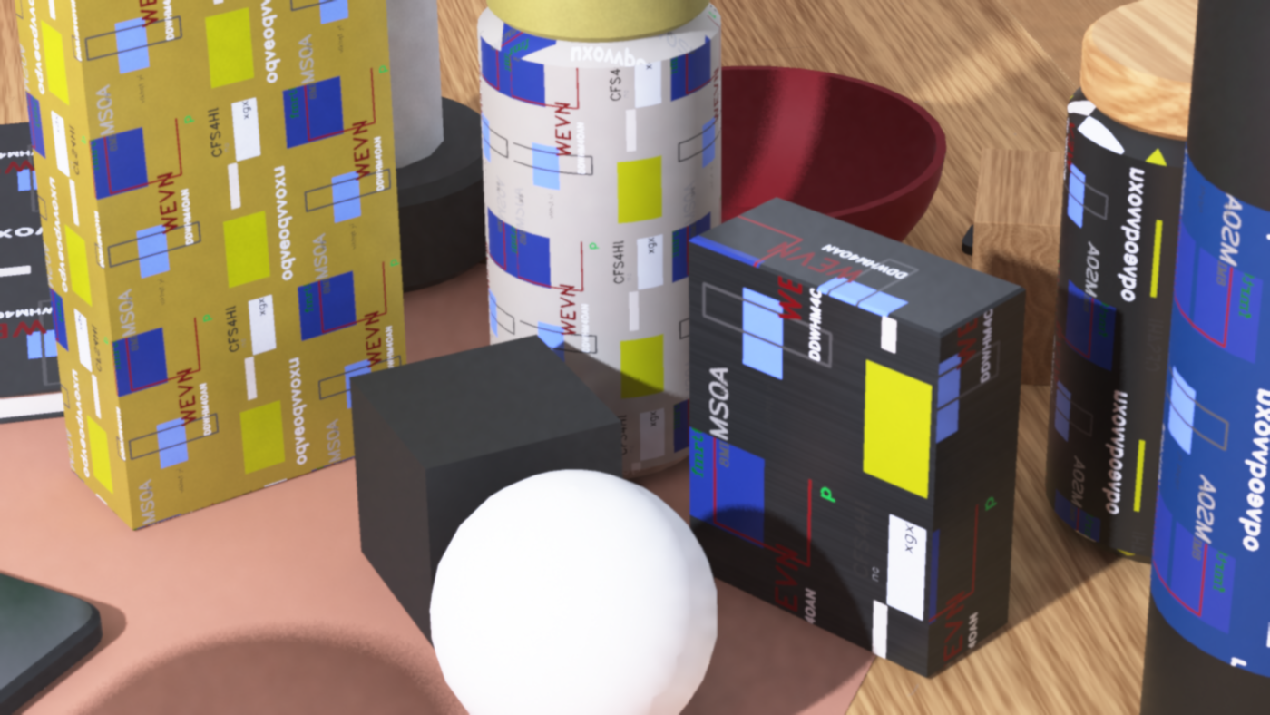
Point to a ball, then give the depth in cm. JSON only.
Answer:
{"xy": [574, 602], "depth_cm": 64.7}

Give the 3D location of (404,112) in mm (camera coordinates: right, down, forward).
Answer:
(-71, -75, 893)

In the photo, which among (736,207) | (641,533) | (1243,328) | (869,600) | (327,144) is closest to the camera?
(1243,328)

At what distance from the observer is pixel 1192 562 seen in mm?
647

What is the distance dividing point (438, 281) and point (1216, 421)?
13.23 inches

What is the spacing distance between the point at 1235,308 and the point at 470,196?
1.114 ft

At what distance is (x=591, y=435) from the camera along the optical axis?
720mm

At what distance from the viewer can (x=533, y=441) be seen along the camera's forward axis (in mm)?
714

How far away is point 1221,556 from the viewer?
63.8 centimetres

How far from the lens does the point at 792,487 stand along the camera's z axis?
2.367 feet

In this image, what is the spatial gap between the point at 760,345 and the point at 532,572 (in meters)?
0.10

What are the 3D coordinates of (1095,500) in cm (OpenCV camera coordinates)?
(11.9, 3.7, 75.3)

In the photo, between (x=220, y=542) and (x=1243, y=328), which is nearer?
(x=1243, y=328)

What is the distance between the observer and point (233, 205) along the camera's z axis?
2.482 ft

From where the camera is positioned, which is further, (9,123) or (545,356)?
(9,123)

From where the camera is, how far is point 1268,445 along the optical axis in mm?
619

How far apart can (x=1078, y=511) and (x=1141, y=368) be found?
0.05 meters

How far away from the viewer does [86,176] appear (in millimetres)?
734
